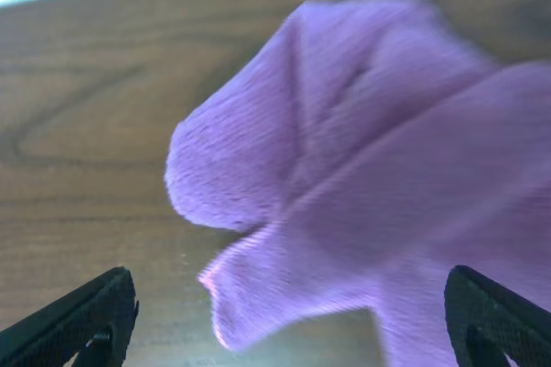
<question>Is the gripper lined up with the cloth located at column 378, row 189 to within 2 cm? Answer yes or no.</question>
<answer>no</answer>
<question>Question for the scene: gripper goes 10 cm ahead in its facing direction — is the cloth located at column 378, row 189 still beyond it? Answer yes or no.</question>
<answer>no</answer>
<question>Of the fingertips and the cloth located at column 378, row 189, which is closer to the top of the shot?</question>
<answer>the cloth located at column 378, row 189</answer>
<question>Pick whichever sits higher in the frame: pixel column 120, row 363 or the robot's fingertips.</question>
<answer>the robot's fingertips</answer>
